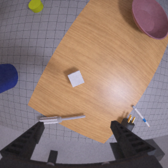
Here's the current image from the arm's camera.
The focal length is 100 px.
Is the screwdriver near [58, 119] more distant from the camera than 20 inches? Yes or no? no
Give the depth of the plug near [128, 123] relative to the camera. approximately 9.3 inches
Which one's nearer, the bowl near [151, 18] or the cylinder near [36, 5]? the cylinder
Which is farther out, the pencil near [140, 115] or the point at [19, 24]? the pencil near [140, 115]
